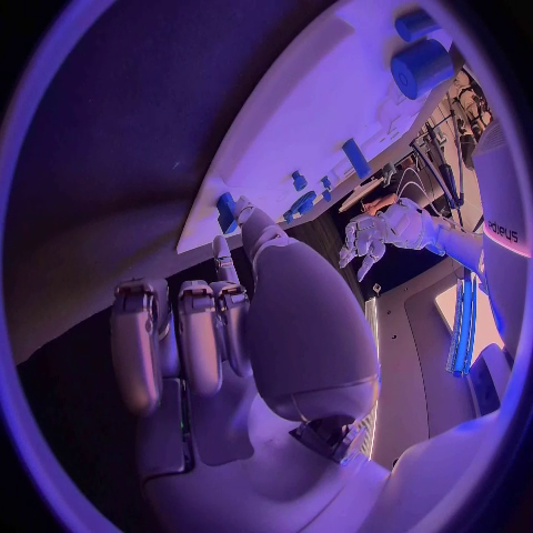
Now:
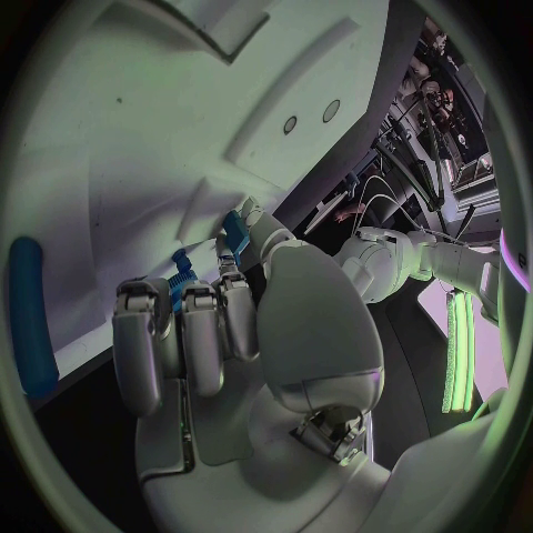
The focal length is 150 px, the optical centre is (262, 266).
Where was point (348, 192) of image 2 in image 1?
[383, 179]
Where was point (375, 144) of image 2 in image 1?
[413, 144]
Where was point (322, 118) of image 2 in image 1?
[389, 138]
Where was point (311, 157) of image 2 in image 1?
[378, 152]
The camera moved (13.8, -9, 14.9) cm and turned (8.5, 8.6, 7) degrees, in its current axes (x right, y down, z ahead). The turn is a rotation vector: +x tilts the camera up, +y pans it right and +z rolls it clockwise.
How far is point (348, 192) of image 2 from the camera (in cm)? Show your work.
Same point in image 1: (383, 179)
Lens distortion: too large to triangulate
Depth by eye ≈ 123.4 cm
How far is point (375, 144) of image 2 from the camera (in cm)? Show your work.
Same point in image 1: (413, 144)
Lens distortion: too large to triangulate
Depth by eye ≈ 40.4 cm
